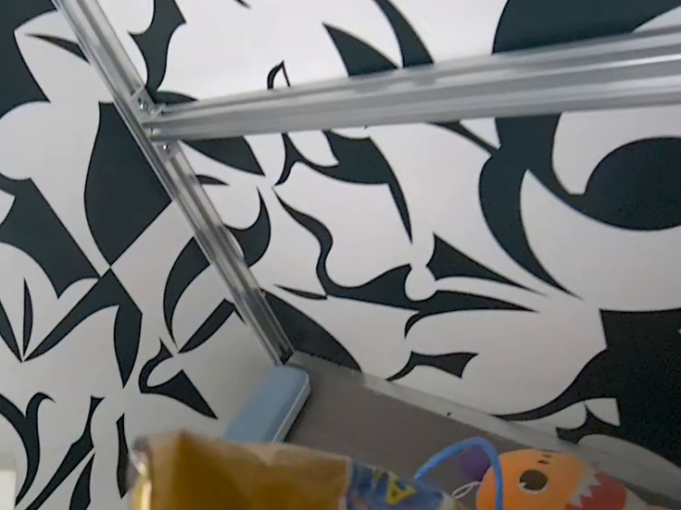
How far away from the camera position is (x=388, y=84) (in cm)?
54.5

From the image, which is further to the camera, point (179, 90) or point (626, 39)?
point (179, 90)

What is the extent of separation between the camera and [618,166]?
0.513 m

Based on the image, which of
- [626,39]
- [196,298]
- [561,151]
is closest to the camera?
[626,39]

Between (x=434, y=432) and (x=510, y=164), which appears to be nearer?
(x=510, y=164)

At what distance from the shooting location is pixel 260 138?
0.712m

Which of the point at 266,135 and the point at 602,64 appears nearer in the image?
the point at 602,64

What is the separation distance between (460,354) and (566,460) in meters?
0.194

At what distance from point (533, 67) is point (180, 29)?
0.374 metres

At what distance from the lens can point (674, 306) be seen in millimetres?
569

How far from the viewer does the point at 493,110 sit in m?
0.505

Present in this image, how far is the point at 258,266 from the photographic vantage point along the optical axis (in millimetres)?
911

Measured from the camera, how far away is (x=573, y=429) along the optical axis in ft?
2.447

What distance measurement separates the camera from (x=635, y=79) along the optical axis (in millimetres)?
436

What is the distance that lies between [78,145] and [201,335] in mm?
323

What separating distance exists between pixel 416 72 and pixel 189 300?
486 mm

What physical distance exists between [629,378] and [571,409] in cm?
9.7

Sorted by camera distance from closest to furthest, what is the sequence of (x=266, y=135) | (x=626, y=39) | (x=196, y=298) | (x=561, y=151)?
(x=626, y=39)
(x=561, y=151)
(x=266, y=135)
(x=196, y=298)

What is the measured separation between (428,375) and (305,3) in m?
0.472

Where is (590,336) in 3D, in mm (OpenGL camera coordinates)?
(217, -72, -643)

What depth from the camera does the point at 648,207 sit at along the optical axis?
0.523 m

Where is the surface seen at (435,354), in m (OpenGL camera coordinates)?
(0.104, -0.115, -0.806)

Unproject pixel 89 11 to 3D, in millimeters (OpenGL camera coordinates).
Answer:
(-298, 269, -695)
